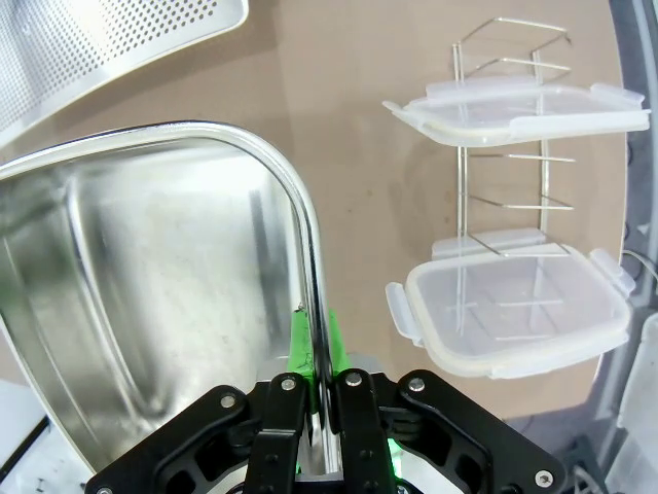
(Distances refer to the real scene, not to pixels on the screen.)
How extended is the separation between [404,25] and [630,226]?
1426 millimetres

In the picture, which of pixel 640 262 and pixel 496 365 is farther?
pixel 640 262

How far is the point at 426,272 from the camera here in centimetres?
35.3

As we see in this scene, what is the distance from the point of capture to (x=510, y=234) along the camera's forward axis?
358 millimetres

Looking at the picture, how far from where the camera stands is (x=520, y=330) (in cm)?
25.7

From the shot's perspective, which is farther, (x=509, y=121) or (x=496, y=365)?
(x=496, y=365)

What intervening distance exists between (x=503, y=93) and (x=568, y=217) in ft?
0.49

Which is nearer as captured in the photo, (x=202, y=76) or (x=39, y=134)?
(x=202, y=76)

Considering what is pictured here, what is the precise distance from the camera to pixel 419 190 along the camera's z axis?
35.8cm

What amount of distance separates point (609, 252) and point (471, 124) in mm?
282

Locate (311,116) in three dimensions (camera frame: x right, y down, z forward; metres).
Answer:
(-0.018, -0.135, 0.350)

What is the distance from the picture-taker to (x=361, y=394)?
10.0 centimetres

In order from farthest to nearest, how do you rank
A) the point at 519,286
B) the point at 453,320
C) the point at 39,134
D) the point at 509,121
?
the point at 39,134 → the point at 519,286 → the point at 453,320 → the point at 509,121

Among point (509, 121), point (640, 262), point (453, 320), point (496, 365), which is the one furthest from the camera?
point (640, 262)

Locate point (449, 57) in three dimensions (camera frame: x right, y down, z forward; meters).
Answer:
(0.118, -0.193, 0.318)

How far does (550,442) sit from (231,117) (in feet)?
6.26

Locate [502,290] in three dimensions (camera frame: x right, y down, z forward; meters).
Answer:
(0.155, 0.032, 0.312)

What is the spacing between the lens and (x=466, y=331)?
26.7cm

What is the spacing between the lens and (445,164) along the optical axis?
0.35 metres

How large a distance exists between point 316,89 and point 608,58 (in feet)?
1.09

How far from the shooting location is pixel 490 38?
30.7 centimetres

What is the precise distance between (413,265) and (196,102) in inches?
11.21

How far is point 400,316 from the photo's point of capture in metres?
0.28
